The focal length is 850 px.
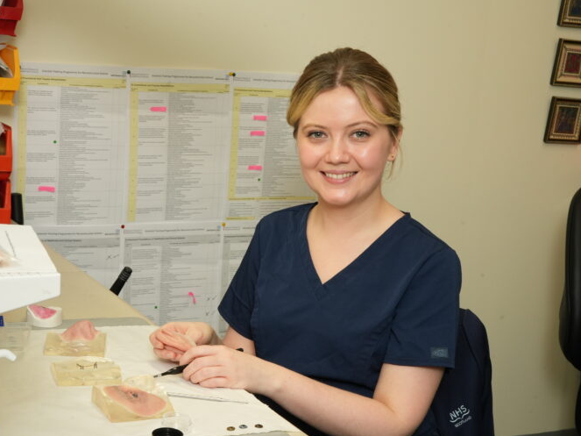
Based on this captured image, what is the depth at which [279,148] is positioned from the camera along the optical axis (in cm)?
269

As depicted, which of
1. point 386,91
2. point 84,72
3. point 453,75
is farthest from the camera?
point 453,75

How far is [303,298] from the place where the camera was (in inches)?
64.2

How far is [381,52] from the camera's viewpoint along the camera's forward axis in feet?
9.14

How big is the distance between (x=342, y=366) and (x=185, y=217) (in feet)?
3.78

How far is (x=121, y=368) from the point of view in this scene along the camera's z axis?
1413mm

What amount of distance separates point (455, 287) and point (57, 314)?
0.74 meters

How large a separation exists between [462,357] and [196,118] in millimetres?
1267

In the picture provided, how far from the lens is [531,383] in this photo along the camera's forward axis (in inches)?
129

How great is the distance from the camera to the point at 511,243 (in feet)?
10.3

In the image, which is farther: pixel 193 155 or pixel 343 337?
pixel 193 155

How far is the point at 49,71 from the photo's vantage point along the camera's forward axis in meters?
2.34

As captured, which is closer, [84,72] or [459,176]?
[84,72]

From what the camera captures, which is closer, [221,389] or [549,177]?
[221,389]

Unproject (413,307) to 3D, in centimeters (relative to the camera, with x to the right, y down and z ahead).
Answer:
(22, 16, 155)

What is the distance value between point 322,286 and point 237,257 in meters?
1.11

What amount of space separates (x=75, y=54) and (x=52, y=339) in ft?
3.69

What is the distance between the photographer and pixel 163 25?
2463 millimetres

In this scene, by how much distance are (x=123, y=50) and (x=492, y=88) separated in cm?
131

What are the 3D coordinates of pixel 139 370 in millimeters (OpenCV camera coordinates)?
(-250, 253, 1419)

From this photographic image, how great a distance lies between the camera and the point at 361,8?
8.94ft

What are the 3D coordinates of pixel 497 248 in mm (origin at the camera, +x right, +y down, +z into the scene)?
(765, 113, 3128)

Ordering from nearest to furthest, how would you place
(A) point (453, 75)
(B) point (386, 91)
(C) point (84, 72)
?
1. (B) point (386, 91)
2. (C) point (84, 72)
3. (A) point (453, 75)
